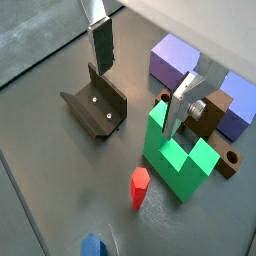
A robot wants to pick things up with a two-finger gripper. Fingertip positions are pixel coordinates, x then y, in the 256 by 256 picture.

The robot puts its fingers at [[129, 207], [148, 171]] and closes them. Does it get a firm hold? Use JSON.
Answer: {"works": true}

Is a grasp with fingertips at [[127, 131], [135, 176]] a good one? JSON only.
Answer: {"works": false, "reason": "finger_hits_object"}

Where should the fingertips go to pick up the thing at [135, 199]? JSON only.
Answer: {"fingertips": [[123, 182], [154, 193]]}

